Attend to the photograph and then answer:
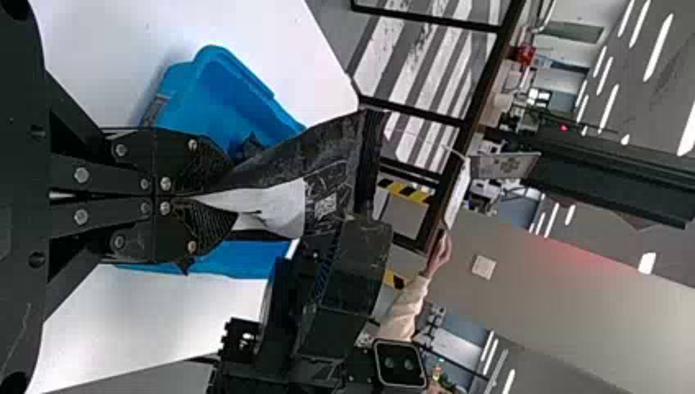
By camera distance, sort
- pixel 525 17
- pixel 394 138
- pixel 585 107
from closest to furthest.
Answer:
pixel 525 17
pixel 394 138
pixel 585 107

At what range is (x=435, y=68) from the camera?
12.912ft

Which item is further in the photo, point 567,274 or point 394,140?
point 394,140

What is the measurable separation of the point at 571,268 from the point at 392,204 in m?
1.207

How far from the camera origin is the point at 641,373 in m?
1.947

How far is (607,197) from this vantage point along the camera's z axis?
1.606m

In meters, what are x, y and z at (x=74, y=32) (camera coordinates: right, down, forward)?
(-0.236, -0.141, 0.304)

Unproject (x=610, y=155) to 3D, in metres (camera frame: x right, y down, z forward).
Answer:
(1.210, -0.187, 1.620)

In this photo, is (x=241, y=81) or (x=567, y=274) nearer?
(x=241, y=81)

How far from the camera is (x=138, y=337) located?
46.3cm

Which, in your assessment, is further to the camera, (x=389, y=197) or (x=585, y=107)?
(x=585, y=107)

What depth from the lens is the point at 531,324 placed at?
7.139 feet

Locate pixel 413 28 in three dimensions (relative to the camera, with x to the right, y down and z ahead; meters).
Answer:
(0.568, -1.439, 3.045)

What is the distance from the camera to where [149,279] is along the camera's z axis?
1.481ft

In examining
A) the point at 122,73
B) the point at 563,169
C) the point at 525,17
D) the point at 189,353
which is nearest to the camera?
the point at 122,73

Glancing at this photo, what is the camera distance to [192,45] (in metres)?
0.405

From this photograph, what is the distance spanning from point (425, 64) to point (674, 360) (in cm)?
297.5

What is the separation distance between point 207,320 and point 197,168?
0.502 meters

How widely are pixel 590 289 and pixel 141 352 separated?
2429 mm

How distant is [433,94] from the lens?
4188mm

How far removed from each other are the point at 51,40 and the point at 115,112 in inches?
3.09

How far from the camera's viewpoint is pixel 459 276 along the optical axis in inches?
94.01

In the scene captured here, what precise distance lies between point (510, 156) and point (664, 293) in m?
1.586
